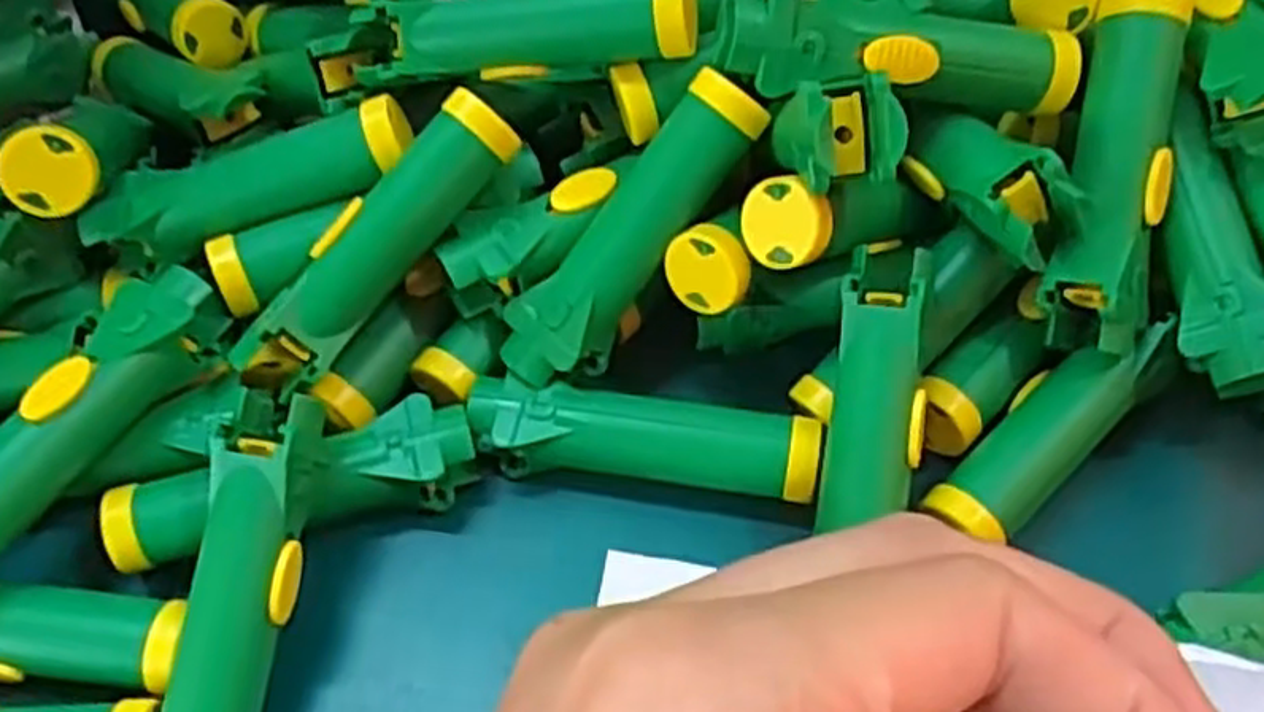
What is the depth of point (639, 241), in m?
0.241
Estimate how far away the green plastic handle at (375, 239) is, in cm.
24.4
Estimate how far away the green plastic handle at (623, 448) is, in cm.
25.1
